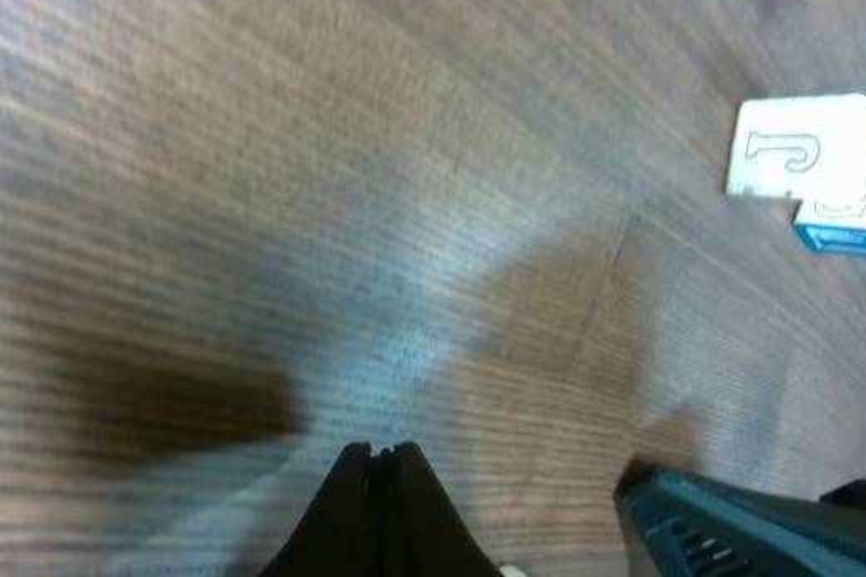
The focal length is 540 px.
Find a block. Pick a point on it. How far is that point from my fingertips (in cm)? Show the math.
Where the fingertips would meet: at (382, 470), depth ≈ 9.5 cm
Block: at (805, 142), depth ≈ 15.8 cm
Ahead = object depth − fingertip depth = 15.8 − 9.5 = 6.3 cm
Right of the fingertips ≈ 12.5 cm
Down from the fingertips ≈ -7.4 cm
Total distance = √(ahead² + right² + down²) = √(6.3² + 12.5² + (-7.4)²) = 15.8 cm
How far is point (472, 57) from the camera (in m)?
0.11
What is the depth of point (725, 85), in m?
0.17
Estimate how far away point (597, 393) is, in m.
0.16
